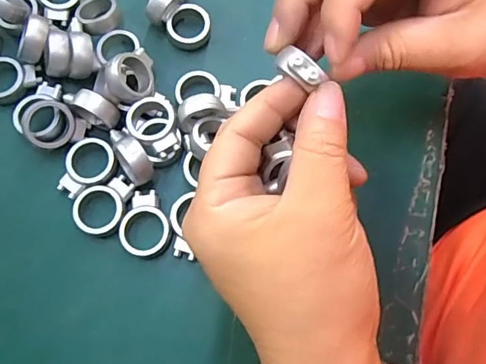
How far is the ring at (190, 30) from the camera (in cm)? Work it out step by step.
Edges: (188, 2), (188, 51)
Actual span ≈ 2.9 cm
Apparent span = 51 − 2 = 49 px
Focal length ≈ 470 px
Distance = focal length × actual span / apparent span = 470 × 2.9 / 49 = 27.8 cm
